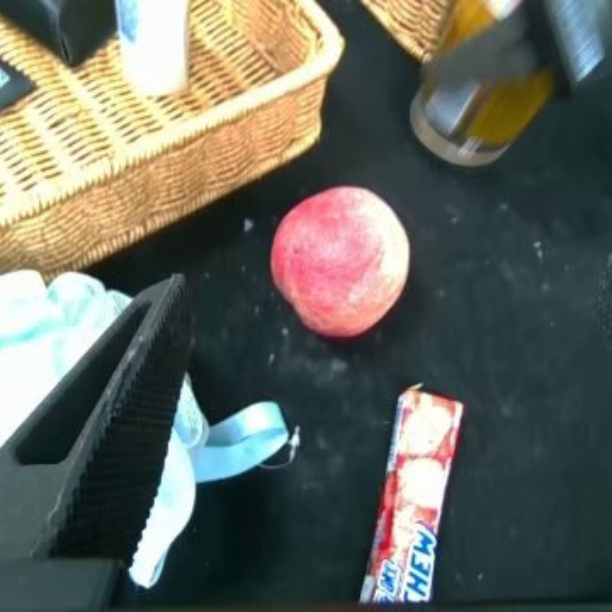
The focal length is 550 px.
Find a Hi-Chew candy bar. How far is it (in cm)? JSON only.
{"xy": [430, 413], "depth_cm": 26.8}
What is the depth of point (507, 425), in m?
0.29
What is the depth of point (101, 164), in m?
0.23
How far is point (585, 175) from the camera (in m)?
0.38
